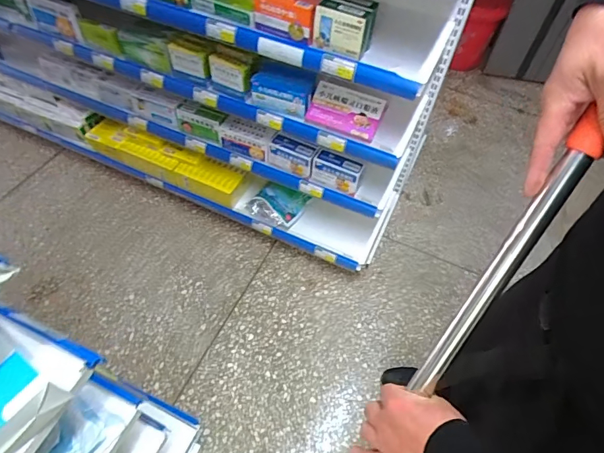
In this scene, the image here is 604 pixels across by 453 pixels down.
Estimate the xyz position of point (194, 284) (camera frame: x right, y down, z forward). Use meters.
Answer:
(-0.346, 0.186, 1.309)

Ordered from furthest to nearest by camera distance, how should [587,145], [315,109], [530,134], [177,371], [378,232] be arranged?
[530,134] → [378,232] → [177,371] → [315,109] → [587,145]

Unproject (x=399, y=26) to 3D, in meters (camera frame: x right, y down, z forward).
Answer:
(0.241, -0.492, 0.998)

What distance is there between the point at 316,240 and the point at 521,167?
3.487 feet

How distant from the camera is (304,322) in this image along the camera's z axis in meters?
1.264

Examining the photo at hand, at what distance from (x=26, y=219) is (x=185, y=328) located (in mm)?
692

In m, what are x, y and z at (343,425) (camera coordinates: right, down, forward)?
(0.111, 0.536, 1.101)

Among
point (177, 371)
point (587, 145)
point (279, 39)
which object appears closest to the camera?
point (587, 145)

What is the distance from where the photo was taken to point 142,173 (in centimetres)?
137.3

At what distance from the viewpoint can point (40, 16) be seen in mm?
1066

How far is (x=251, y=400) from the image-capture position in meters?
1.130

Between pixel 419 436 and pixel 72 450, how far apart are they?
0.453 metres

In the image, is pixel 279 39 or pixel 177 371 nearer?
pixel 279 39

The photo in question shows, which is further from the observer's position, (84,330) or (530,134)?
(530,134)

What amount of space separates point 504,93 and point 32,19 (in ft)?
6.864

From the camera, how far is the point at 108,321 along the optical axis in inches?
48.45

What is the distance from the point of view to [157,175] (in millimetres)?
1341

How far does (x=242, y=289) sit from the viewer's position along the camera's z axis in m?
1.310

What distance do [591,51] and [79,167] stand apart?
1.611 metres

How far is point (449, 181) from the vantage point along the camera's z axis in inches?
66.58

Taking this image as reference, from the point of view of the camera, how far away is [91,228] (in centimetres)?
140.4

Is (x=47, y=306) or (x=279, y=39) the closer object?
(x=279, y=39)

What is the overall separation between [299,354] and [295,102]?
0.712 metres
